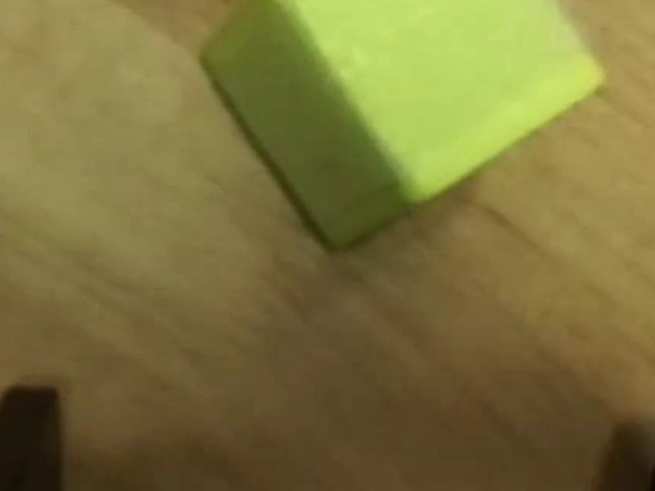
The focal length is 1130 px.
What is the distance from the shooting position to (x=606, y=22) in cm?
18.0

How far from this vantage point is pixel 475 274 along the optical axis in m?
0.172

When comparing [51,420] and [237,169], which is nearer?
[51,420]

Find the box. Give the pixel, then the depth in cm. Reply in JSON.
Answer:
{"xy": [410, 44], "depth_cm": 13.9}

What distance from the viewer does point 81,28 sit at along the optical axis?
0.162 meters

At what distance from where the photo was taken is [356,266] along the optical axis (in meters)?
0.168

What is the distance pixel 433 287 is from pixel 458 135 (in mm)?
36

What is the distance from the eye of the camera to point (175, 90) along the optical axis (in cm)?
16.4

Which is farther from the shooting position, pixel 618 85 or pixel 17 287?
pixel 618 85

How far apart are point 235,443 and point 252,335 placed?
0.052ft

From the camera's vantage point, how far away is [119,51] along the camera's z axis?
16.3 cm

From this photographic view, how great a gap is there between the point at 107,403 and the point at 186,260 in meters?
0.024

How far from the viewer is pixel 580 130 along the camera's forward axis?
17.7 cm

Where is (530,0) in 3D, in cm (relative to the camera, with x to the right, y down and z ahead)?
(2.3, -2.9, 14.3)

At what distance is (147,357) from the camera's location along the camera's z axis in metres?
0.160

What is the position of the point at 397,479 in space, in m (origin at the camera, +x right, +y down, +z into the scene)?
(0.010, 0.034, 0.166)

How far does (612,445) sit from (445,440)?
25mm
